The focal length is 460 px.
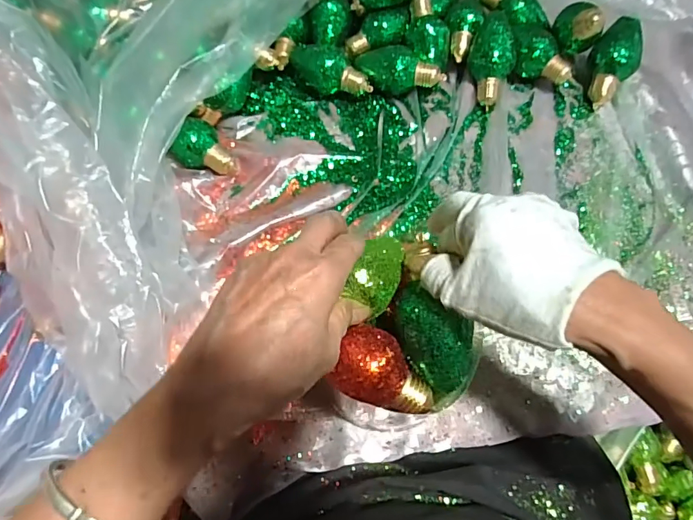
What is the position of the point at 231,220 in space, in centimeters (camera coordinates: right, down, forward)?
(-12.4, -4.2, 49.0)

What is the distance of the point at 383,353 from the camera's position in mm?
293

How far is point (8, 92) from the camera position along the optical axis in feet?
1.131

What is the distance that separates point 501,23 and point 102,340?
19.90 inches

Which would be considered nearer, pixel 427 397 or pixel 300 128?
pixel 427 397

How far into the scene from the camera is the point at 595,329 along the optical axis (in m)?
0.222

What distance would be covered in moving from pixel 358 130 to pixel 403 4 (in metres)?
0.159

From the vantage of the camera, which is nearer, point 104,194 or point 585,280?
point 585,280

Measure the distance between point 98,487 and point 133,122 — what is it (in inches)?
15.25

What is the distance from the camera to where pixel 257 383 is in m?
0.199

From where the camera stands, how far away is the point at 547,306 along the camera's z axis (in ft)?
0.742

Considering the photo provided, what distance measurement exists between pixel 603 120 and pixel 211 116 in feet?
1.483

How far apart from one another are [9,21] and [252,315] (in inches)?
14.62

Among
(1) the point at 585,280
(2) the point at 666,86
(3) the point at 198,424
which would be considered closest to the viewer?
(3) the point at 198,424

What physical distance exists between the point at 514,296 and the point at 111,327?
300 mm

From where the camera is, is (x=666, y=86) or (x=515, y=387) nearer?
(x=515, y=387)

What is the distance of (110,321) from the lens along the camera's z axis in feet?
1.177

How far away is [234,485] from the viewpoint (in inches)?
14.92

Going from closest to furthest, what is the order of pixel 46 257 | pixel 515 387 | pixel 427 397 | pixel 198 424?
pixel 198 424
pixel 427 397
pixel 46 257
pixel 515 387

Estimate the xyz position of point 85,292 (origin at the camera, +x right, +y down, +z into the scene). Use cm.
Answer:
(-20.3, 2.5, 35.6)

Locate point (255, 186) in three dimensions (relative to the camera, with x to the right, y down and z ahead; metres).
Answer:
(-0.100, -0.081, 0.505)

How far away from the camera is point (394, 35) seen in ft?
1.792

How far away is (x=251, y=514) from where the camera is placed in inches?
14.89
